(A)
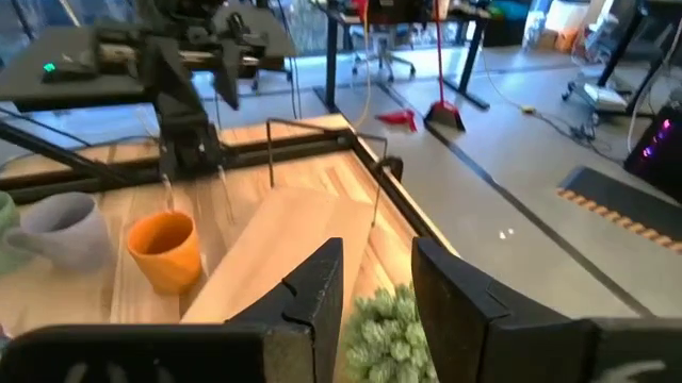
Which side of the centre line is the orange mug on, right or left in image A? left
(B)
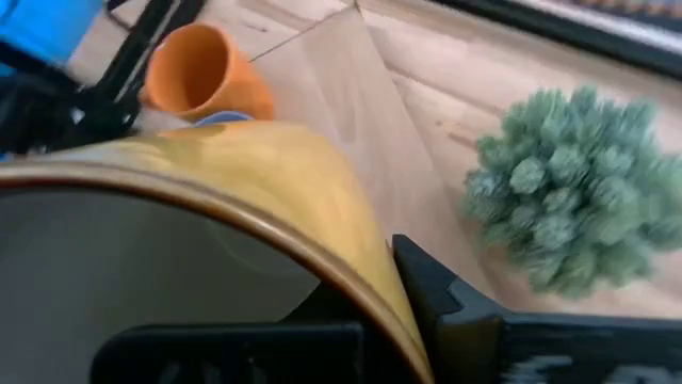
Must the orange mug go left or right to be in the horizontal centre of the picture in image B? right
